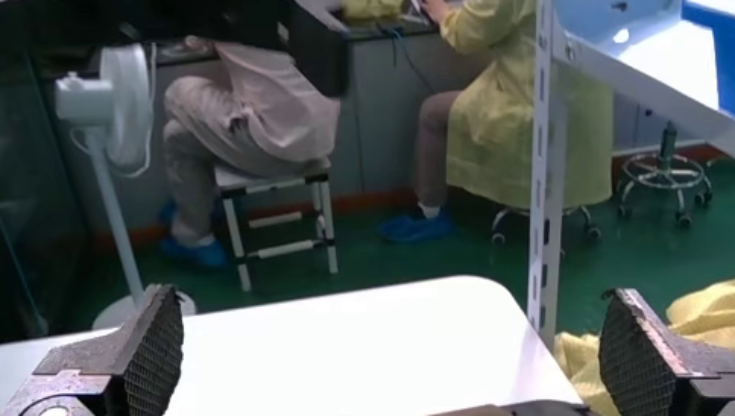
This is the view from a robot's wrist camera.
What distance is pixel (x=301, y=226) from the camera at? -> 2.42 meters
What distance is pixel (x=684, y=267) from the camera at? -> 2.24 meters
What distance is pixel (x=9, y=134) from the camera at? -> 1.88 meters
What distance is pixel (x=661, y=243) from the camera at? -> 2.39 meters
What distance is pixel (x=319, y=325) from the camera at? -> 0.67 meters
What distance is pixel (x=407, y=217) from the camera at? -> 2.56 meters
